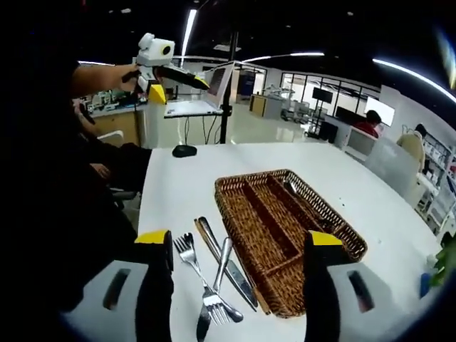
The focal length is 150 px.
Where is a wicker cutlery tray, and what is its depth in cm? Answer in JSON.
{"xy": [268, 251], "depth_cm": 26.5}
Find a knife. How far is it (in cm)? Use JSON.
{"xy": [233, 273], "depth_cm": 21.9}
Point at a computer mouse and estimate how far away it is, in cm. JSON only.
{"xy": [181, 151], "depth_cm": 55.4}
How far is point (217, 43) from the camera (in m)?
4.24
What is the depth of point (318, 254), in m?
0.07
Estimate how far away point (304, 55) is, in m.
4.09
